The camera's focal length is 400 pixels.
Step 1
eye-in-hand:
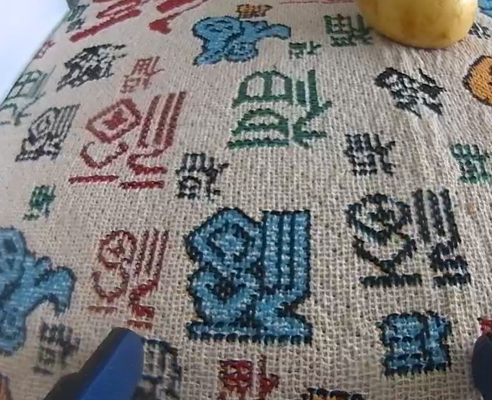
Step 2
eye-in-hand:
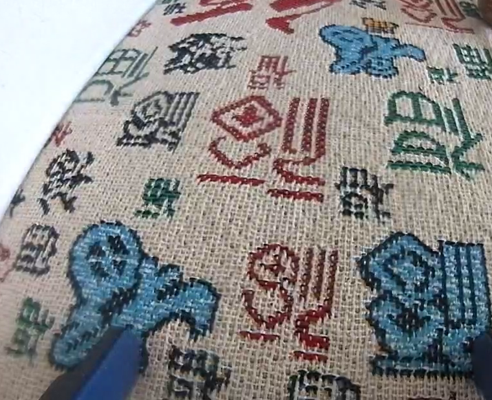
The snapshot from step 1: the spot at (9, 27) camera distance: 22 centimetres
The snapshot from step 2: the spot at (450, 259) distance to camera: 12 centimetres
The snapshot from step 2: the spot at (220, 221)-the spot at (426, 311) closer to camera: The spot at (426, 311)
